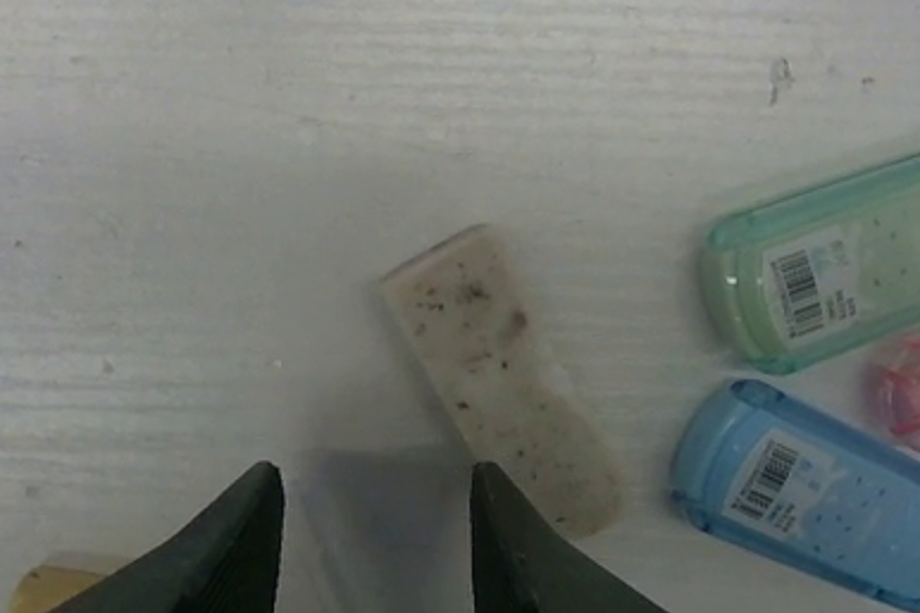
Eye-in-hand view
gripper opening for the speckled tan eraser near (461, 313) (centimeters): 1.9
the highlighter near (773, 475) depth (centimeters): 15.0
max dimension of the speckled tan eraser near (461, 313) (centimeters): 5.3
